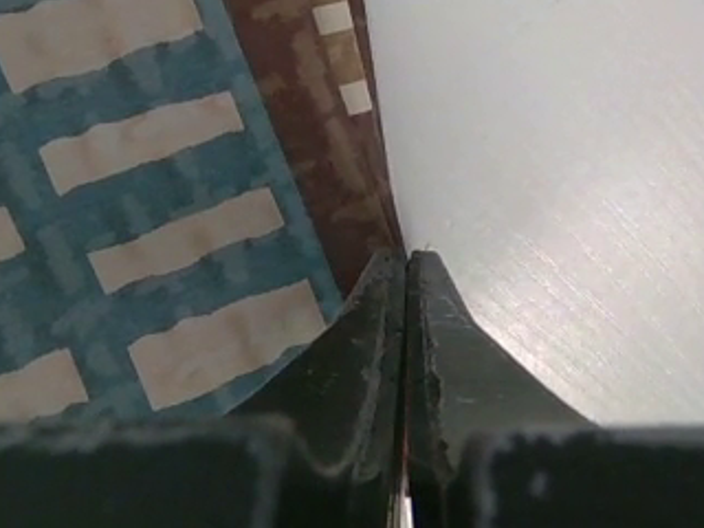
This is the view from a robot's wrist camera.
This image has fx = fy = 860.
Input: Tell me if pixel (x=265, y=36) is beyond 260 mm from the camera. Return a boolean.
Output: false
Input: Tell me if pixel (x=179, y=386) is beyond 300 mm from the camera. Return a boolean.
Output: false
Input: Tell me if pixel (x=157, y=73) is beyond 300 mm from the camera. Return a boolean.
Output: false
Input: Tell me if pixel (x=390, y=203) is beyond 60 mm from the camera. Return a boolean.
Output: true
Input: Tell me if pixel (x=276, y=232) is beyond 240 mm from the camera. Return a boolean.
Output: false
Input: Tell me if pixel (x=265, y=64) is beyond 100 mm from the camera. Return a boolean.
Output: true
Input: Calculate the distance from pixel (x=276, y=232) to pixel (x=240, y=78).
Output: about 26 mm
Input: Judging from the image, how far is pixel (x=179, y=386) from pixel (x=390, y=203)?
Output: about 47 mm
